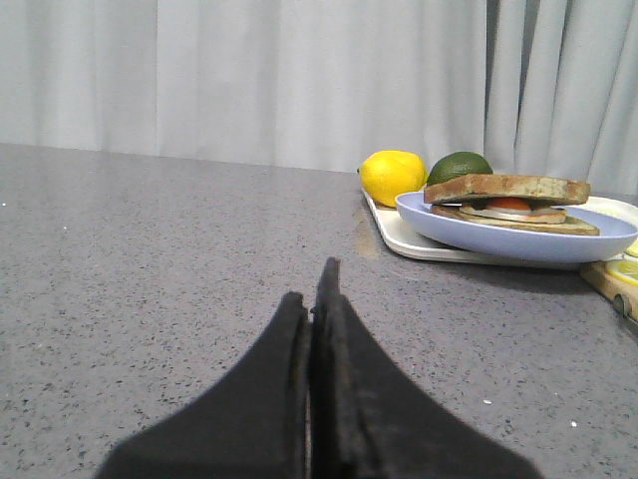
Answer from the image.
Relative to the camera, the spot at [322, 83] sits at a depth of 30.0 inches.
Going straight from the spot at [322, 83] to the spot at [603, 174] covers 19.4 inches.
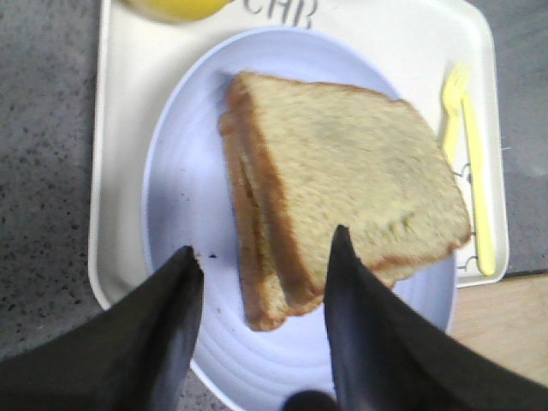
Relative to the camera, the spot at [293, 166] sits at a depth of 7.6 inches.
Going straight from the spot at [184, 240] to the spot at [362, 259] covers 3.5 inches.
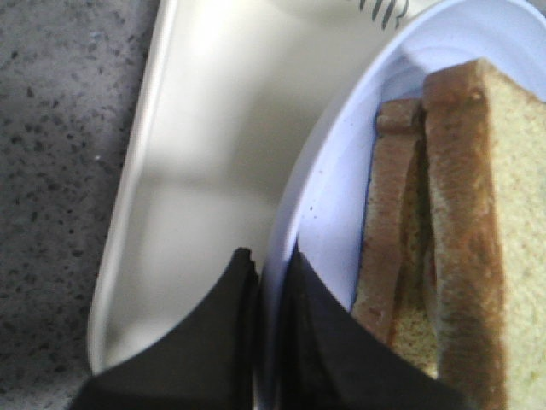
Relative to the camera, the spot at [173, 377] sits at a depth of 2.4 inches.
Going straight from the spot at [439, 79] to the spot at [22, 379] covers 6.4 inches.
